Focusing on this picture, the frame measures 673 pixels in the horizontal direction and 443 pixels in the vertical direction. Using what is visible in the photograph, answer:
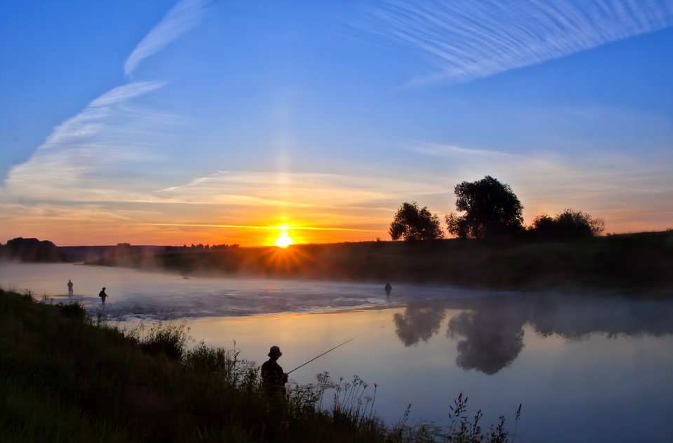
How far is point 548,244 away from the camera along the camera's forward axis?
66058 millimetres

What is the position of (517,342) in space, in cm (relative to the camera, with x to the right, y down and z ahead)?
(752, 503, 2088)

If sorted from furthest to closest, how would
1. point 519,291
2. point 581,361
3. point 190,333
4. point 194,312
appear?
point 519,291
point 194,312
point 190,333
point 581,361

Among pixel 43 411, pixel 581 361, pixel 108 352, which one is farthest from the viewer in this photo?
pixel 581 361

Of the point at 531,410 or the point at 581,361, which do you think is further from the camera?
the point at 581,361

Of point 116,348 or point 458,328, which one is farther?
point 458,328

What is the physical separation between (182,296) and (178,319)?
569 inches

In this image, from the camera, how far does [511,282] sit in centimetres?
5294

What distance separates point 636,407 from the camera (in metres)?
12.3

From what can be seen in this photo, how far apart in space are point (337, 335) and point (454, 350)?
524 cm

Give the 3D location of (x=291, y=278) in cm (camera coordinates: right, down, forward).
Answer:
(-634, 815, 7104)

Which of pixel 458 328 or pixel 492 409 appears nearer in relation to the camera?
pixel 492 409

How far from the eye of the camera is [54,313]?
42.5 feet

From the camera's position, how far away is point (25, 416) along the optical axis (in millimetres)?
5003

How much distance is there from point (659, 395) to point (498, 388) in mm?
4144

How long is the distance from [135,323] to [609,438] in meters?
19.9

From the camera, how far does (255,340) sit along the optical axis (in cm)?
1989

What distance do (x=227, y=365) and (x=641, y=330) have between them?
2052 cm

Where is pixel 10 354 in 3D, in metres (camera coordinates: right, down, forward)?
(-4.72, 1.92, 7.20)

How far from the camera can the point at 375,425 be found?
882 cm

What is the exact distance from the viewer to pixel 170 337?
1397cm

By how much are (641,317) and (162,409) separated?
29401mm

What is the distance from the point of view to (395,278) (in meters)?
65.8
